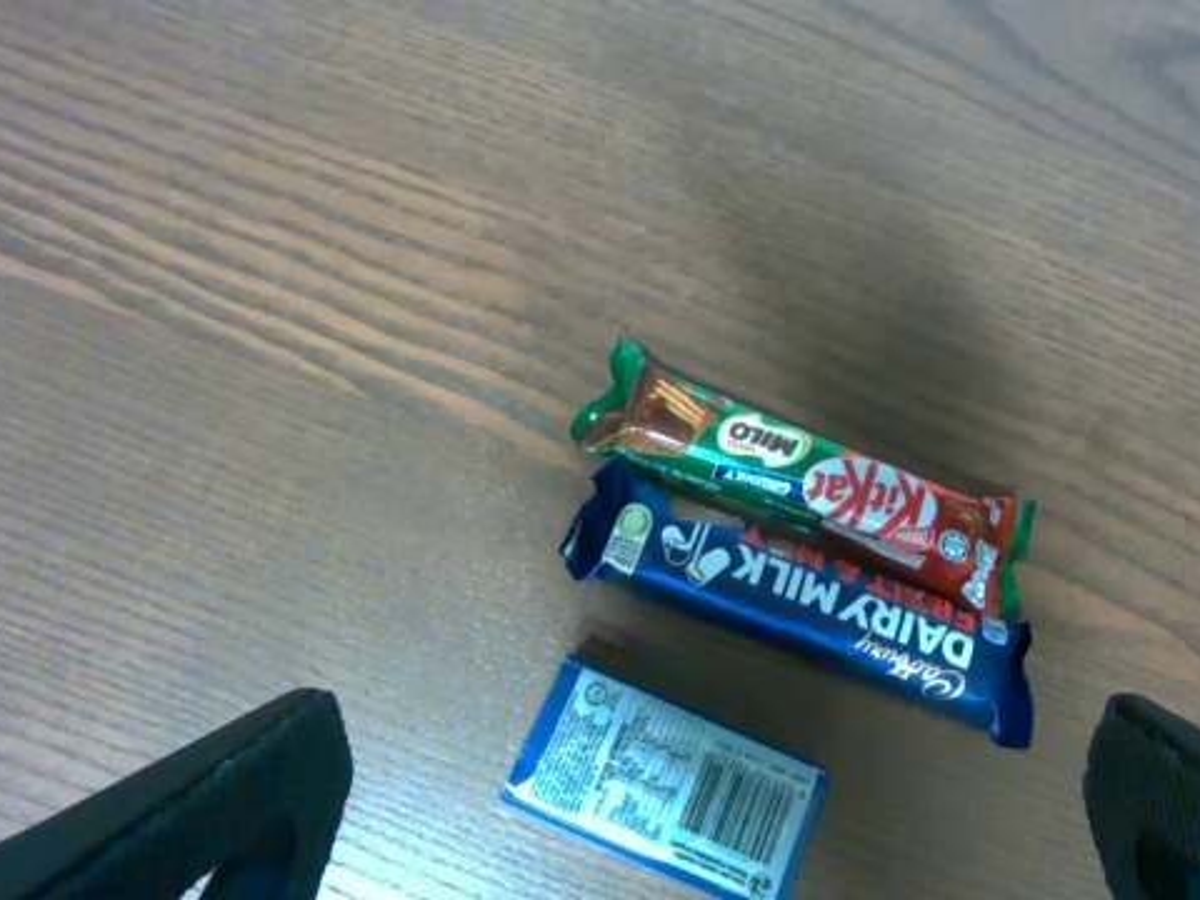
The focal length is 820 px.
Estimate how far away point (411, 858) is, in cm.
21.1
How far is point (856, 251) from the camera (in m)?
0.288
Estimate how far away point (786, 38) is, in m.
0.315
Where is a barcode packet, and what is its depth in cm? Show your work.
Position in the image: (636, 773)
Edge pixels: (534, 727), (803, 848)
Size in the image = sqrt((803 - 534)**2 + (848 - 727)**2) = 295 px
Actual size ~ 7.4 cm
Distance from the camera = focal length * actual size / size in the image = 820 * 7.4 / 295 = 20.6 cm
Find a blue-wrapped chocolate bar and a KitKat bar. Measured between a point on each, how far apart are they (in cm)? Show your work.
Blue-wrapped chocolate bar: at (936, 651), depth ~ 22.9 cm
KitKat bar: at (891, 521), depth ~ 23.6 cm
Difference in the image plane ~ 3.8 cm
Depth difference = 23.6 - 22.9 = 0.7 cm
Total distance = sqrt(difference in the image plane**2 + depth difference**2) = sqrt(3.8**2 + 0.7**2) = 3.9 cm
